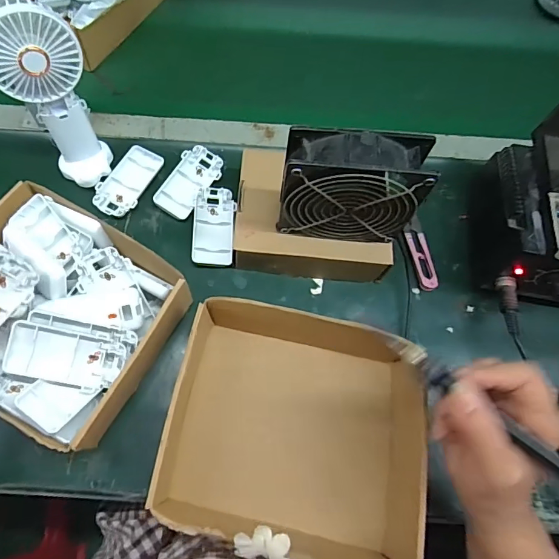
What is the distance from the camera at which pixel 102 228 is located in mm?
407

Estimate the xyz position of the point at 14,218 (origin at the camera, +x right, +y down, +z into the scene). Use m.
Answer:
(-0.268, -0.062, 0.401)

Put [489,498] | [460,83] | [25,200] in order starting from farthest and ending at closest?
[460,83] → [25,200] → [489,498]

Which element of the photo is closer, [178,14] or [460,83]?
[460,83]

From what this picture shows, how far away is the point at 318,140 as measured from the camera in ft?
1.164

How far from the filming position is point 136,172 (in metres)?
0.494

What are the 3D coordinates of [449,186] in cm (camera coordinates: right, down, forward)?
(21.5, -12.2, 56.6)

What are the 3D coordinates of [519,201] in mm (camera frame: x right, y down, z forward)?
(238, -80, 450)

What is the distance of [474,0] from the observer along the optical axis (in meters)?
0.724

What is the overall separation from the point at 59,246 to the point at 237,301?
0.602 feet

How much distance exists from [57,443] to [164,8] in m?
0.717

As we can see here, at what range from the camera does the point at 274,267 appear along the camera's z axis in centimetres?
46.4

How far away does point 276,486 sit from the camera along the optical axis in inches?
16.96

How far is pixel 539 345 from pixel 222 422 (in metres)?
0.357

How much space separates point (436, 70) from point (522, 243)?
1.169ft

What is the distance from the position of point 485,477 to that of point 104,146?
1.615 feet

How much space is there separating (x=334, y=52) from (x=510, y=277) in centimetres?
47.4

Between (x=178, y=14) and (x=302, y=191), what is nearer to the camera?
(x=302, y=191)

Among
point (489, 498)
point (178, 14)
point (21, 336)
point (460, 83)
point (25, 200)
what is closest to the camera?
point (489, 498)

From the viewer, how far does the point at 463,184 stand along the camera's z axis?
1.805ft

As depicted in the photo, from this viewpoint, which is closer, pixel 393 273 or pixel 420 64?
pixel 393 273

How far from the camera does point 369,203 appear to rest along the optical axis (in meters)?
0.380

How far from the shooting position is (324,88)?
2.401 feet
